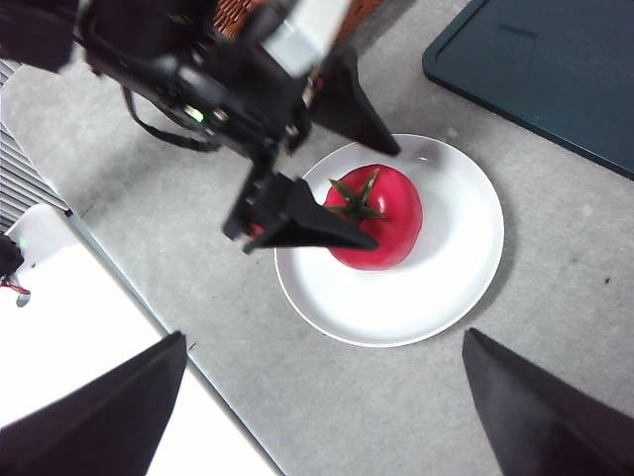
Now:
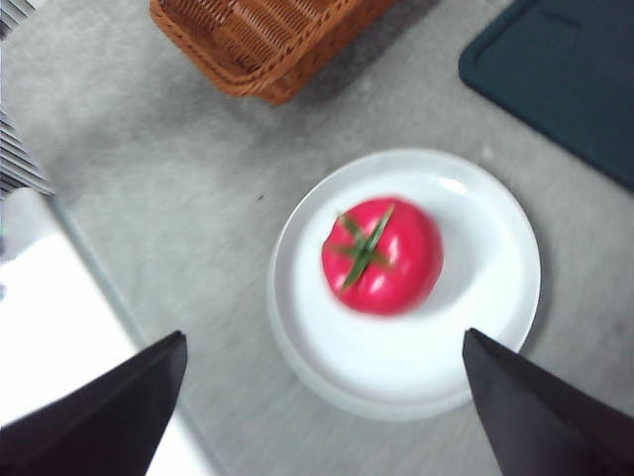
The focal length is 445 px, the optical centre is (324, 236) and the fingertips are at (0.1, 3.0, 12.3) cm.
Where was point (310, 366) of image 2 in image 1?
[315, 324]
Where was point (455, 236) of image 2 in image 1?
[430, 203]
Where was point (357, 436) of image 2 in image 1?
[360, 377]
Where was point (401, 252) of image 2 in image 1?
[388, 203]
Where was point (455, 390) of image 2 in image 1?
[439, 325]
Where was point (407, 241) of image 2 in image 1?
[392, 195]
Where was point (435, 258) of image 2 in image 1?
[416, 212]
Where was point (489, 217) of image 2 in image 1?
[458, 184]
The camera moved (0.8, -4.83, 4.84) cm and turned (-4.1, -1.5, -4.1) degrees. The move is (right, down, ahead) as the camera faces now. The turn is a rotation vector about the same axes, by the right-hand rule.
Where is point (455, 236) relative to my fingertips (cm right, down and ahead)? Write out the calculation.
Match in image 1: (430, 203)
Lens distortion: small
Without the rotation = (430, 203) rotated by (4.1, 1.5, 4.1) degrees = (446, 179)
Shift in y = 179 - 236 = -57 px
Pixels from centre = 179 - 236 = -57 px
Depth = (focal length * move down - pixels from centre * move ahead) / shift = (445 * (-4.83) - (-57) * 4.84) / (-57) = (-2149.35 - (-275.88)) / (-57) = -1873.47 / (-57) = 32.9 cm
Right of the camera = (x - centre x) * depth / focal length = (455 - 324) * 32.9 / 445 = 9.7 cm
Down from the camera = (y - centre y) * depth / focal length = (236 - 236) * 32.9 / 445 = 0.0 cm
Offset = (right, down, depth) - fingertips = (9.7, 0.0, 32.9) - (0.1, 3.0, 12.3) = (9.6, -3.0, 20.6) cm
If I closed now, would that point be between the fingertips? no
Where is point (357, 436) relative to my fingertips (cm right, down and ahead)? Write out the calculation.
Match in image 1: (360, 377)
Lens distortion: small
Without the rotation = (360, 377) rotated by (4.1, 1.5, 4.1) degrees = (362, 346)
Shift in y = 346 - 436 = -90 px
Pixels from centre = 346 - 236 = 110 px
Depth = (focal length * move down - pixels from centre * move ahead) / shift = (445 * (-4.83) - 110 * 4.84) / (-90) = (-2149.35 - 532.4) / (-90) = -2681.75 / (-90) = 29.8 cm
Right of the camera = (x - centre x) * depth / focal length = (357 - 324) * 29.8 / 445 = 2.2 cm
Down from the camera = (y - centre y) * depth / focal length = (436 - 236) * 29.8 / 445 = 13.4 cm
Offset = (right, down, depth) - fingertips = (2.2, 13.4, 29.8) - (0.1, 3.0, 12.3) = (2.1, 10.4, 17.5) cm
If I closed now, would that point be between the fingertips? no
